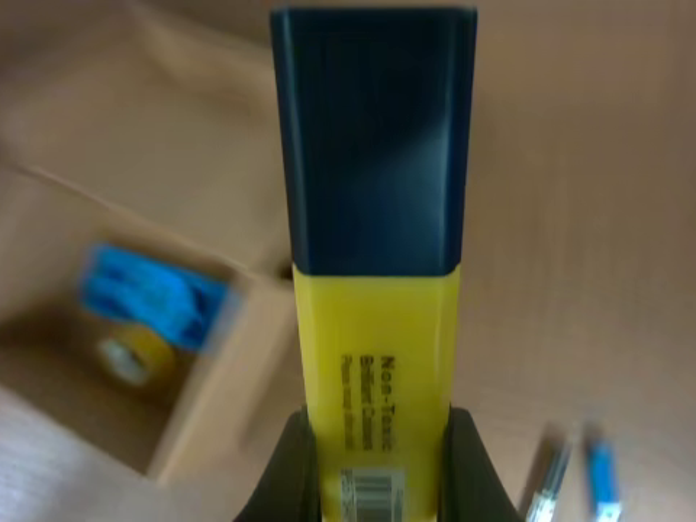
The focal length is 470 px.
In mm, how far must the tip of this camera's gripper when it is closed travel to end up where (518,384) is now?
268

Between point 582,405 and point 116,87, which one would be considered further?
point 116,87

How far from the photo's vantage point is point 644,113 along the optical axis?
0.331 meters

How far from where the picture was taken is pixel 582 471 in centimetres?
31.3

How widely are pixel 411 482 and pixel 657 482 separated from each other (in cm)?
33.3

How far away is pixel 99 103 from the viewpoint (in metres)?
0.365

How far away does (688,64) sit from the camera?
32.8 cm

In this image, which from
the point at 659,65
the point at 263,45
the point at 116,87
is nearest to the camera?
the point at 659,65

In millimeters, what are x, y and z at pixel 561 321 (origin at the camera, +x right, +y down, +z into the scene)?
(155, 43, 328)

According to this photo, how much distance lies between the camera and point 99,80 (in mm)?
367

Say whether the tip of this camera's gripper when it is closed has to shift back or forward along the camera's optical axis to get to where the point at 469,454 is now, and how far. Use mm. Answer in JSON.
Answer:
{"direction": "back", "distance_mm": 26}

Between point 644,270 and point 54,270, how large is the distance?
45.7cm

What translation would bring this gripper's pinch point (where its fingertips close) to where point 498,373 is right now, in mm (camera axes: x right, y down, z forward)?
(102, 47, 240)

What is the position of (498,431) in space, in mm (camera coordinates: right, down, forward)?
(108, 122, 330)

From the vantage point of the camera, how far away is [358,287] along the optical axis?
0.220 feet

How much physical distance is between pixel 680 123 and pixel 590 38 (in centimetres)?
9.4

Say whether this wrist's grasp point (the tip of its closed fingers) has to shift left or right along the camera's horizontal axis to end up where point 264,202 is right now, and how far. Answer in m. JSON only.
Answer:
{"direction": "left", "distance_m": 0.059}

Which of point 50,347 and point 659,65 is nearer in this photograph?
point 659,65

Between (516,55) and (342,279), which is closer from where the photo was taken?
(342,279)

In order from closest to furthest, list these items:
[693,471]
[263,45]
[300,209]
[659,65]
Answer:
1. [300,209]
2. [693,471]
3. [659,65]
4. [263,45]

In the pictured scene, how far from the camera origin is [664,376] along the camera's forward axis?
0.308 m

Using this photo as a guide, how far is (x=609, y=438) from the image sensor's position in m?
0.312

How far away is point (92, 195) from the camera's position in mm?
318

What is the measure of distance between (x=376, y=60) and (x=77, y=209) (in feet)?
1.333

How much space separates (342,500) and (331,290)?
1.09 inches

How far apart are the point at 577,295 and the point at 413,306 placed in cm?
30.4

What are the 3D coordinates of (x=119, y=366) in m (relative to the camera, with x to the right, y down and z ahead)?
(-0.176, 0.082, 0.378)
